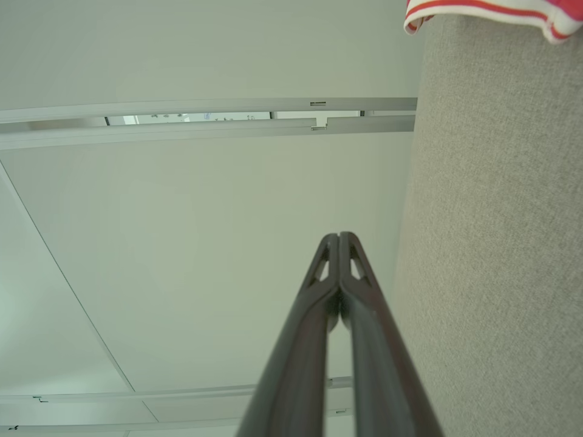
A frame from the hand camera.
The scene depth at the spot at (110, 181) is 0.759 m.
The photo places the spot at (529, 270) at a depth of 0.161 m.
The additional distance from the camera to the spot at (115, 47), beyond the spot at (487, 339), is 0.413 m.
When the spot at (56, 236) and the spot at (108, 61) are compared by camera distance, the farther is the spot at (56, 236).
